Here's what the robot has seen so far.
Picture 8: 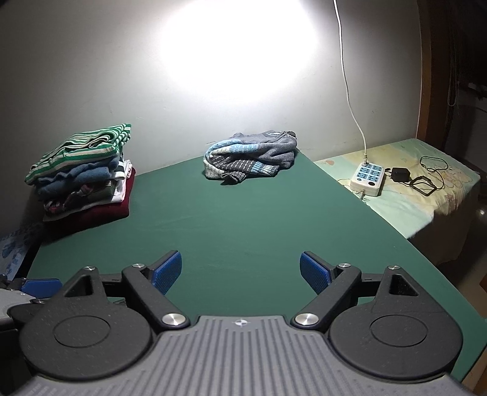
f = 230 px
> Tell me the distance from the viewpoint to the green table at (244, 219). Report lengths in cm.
42.8 cm
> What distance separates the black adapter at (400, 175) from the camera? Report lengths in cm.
66.1 cm
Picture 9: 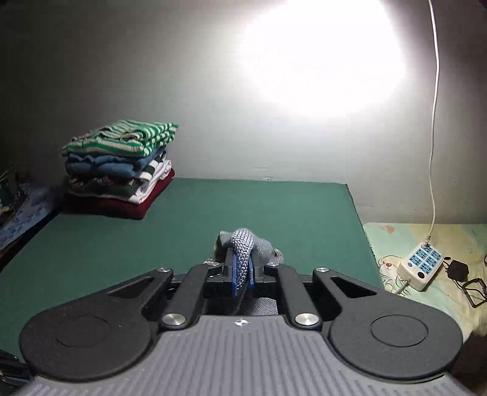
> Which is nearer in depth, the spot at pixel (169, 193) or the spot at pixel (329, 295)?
the spot at pixel (329, 295)
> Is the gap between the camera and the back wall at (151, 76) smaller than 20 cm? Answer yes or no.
no
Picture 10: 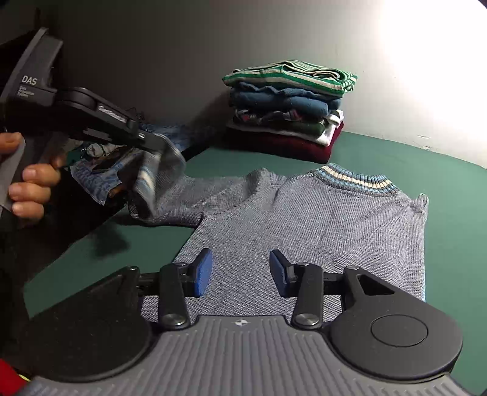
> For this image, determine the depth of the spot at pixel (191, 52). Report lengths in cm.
68.7 cm
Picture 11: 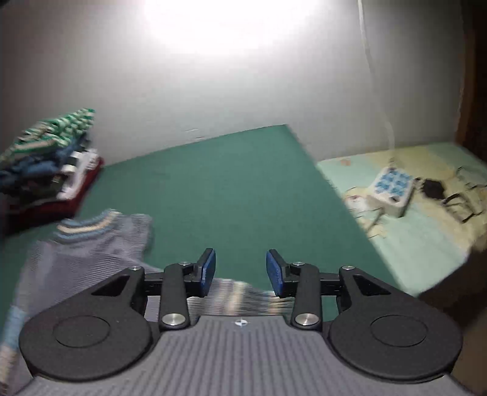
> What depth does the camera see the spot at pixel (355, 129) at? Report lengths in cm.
63.2 cm
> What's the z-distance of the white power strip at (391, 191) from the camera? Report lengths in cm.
45.3 cm
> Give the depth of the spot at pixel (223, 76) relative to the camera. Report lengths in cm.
50.1 cm
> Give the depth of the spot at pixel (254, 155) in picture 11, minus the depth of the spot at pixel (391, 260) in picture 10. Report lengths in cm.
25.0 cm
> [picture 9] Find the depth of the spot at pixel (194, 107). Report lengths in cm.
57.5 cm
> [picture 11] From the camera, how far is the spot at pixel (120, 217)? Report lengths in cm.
32.4 cm
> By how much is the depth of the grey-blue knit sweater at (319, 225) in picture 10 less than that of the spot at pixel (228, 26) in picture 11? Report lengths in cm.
12.2 cm
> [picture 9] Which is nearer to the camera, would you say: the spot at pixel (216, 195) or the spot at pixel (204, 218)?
the spot at pixel (204, 218)
